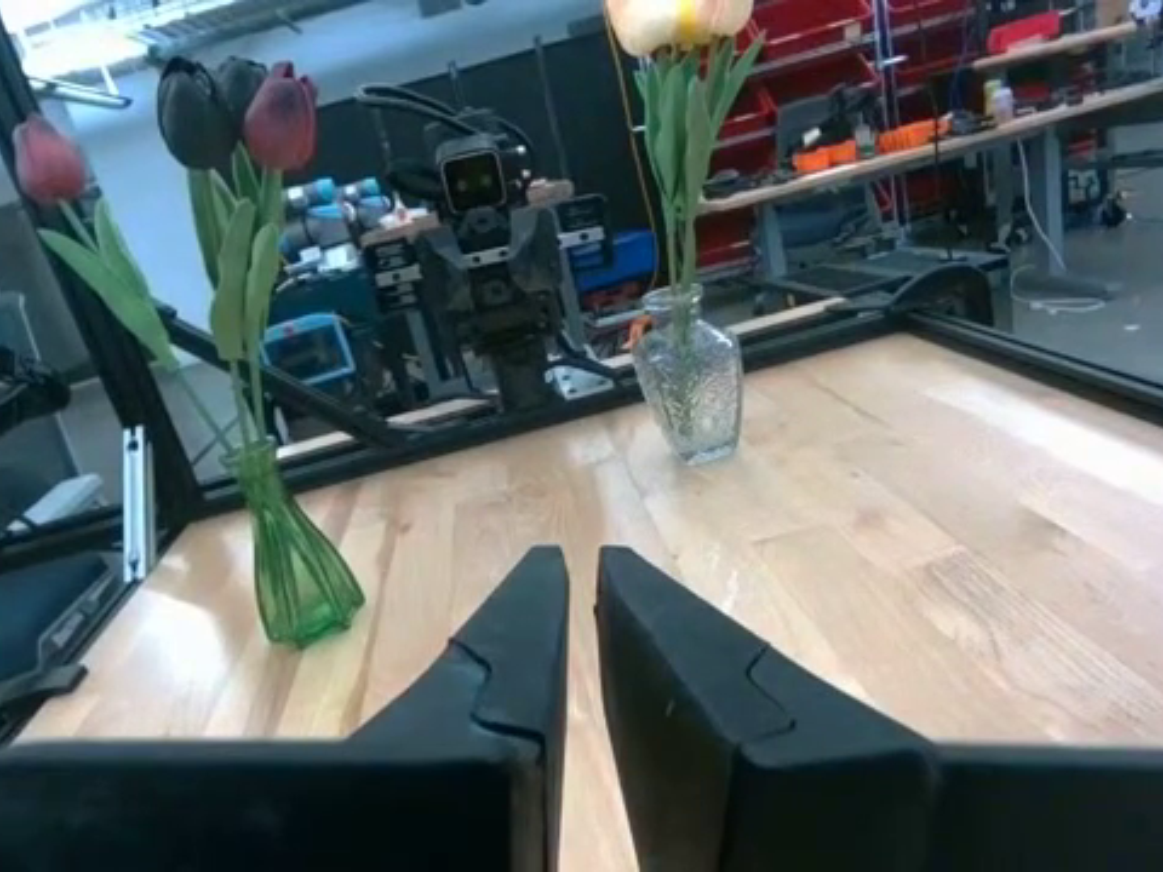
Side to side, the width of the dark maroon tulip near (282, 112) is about 3.3 cm.
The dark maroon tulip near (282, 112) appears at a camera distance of 36.9 cm.
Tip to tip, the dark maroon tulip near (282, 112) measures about 4.8 cm.
